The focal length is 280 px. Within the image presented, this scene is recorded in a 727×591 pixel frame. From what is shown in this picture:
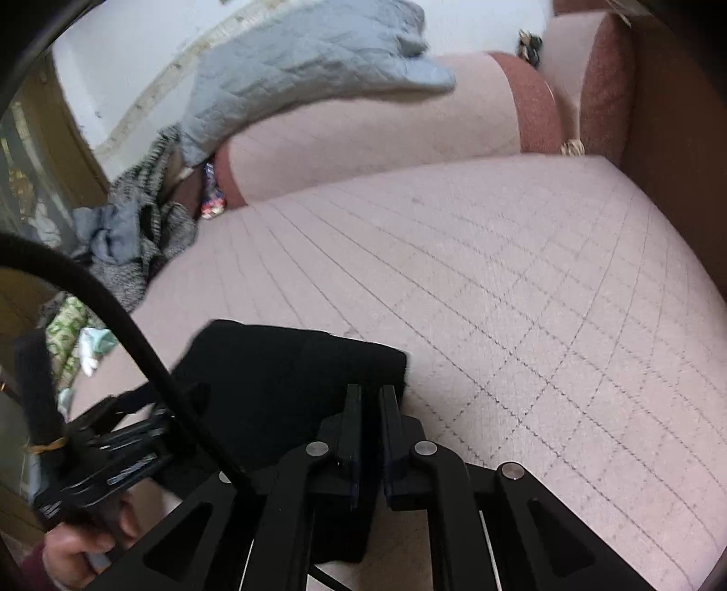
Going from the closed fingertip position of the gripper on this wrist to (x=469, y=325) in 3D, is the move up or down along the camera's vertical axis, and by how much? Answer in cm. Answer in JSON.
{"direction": "up", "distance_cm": 3.2}

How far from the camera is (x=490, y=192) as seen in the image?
1.032 feet

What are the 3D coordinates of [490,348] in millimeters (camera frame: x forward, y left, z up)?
(187, -91, -21)

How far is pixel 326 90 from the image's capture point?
1.323 feet

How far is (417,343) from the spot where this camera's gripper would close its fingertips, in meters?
0.092

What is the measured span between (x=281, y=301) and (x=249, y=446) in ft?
0.588

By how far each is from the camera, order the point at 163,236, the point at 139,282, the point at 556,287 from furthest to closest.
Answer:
the point at 163,236 → the point at 139,282 → the point at 556,287

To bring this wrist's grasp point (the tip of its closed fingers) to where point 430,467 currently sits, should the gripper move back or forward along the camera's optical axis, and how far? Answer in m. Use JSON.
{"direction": "back", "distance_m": 0.061}

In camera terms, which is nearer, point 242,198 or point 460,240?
point 460,240

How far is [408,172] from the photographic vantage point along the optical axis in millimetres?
425

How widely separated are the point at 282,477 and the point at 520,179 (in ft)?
1.407

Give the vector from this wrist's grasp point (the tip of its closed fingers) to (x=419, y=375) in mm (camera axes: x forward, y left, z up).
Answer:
(63, -38, -3)

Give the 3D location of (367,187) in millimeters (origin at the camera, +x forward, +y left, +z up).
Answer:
(422, -6, 215)

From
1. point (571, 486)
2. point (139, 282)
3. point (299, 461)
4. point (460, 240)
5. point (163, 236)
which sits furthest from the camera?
point (163, 236)

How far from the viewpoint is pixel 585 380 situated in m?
0.144

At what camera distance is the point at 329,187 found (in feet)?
1.569

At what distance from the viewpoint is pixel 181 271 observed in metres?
0.461

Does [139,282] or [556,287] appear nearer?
[556,287]

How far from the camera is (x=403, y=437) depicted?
0.082 meters

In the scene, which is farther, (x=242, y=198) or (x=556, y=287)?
(x=242, y=198)

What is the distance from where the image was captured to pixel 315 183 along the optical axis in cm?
53.9

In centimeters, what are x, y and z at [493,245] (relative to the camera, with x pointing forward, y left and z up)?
(25.1, -12.8, 7.3)

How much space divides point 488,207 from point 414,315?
0.598 ft

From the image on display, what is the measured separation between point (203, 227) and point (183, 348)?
0.434 metres

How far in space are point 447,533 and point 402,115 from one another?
1.812ft

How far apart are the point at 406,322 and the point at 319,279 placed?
11.8cm

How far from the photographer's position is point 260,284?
1.081 feet
